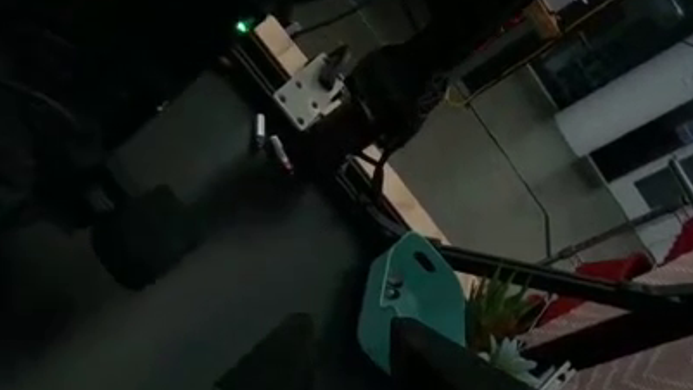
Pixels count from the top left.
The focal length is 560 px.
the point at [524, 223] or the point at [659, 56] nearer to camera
point at [524, 223]
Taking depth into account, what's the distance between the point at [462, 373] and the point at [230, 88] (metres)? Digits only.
0.55
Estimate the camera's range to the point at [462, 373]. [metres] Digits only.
0.08
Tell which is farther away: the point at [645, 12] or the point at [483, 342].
point at [645, 12]
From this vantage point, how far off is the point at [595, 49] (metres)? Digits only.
5.36
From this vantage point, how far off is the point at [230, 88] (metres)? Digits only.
0.59
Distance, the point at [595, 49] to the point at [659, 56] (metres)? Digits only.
0.51
